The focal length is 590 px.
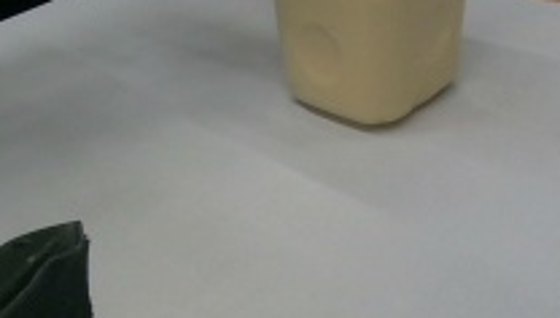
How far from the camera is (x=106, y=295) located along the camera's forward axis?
24.8 centimetres

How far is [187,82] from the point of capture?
40.6cm

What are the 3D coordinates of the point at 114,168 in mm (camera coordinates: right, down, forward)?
(-94, 6, 330)

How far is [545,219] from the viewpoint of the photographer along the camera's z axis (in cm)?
25.2

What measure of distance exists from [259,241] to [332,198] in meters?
0.043

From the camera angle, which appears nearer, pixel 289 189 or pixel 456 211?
pixel 456 211

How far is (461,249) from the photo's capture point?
24.4 cm

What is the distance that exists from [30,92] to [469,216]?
32.1cm

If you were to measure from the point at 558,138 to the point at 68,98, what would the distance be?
0.309 meters

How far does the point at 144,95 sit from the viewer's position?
0.400m

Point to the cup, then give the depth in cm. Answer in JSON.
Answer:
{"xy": [370, 12], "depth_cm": 28.4}

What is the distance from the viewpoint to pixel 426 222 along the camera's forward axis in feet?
0.854

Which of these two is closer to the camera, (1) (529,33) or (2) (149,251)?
(2) (149,251)

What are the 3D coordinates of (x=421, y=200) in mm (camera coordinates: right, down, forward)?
(65, 20, 272)

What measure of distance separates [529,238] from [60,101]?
31.4cm

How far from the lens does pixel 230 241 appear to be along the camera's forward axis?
0.267 m

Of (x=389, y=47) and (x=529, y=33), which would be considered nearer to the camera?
(x=389, y=47)

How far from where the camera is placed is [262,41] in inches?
17.45
